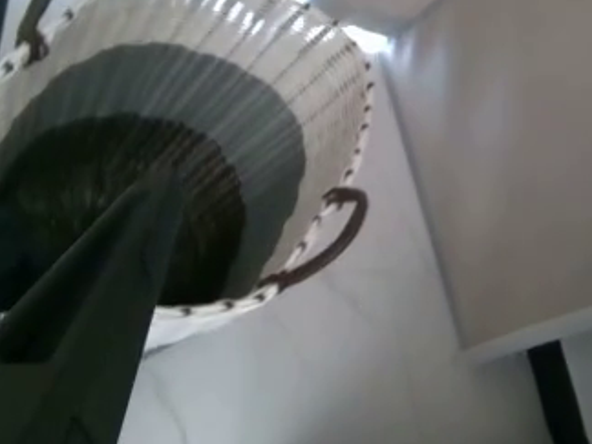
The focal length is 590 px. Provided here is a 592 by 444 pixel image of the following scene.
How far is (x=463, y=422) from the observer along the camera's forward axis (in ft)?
3.89

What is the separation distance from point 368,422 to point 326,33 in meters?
0.69

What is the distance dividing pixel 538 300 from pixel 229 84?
27.58 inches

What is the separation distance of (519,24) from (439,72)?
0.703 ft

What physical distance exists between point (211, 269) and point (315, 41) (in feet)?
1.21

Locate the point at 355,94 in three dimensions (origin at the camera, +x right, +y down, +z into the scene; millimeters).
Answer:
(75, -159, 723)

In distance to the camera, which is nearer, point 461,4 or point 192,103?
point 192,103

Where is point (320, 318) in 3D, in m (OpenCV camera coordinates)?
(0.048, 0.176, 1.089)

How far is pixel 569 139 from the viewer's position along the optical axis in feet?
3.44

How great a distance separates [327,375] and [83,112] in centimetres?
59.7

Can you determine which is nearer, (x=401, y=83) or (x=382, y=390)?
(x=382, y=390)

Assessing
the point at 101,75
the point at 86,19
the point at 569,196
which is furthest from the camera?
the point at 569,196

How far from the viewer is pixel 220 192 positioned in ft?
3.06

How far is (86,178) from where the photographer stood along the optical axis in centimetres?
89.4

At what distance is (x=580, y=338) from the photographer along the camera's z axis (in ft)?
3.85

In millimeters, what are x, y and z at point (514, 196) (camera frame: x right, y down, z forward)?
(436, -51, 1135)

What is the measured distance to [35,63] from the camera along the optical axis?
52.9cm

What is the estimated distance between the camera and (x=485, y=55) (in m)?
1.21

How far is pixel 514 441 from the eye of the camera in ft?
4.07

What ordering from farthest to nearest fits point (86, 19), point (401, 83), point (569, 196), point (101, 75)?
point (401, 83) > point (569, 196) > point (101, 75) > point (86, 19)

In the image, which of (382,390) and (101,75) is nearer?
(101,75)

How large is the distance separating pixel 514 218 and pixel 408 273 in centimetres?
24.8

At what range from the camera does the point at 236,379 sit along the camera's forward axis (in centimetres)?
97.5
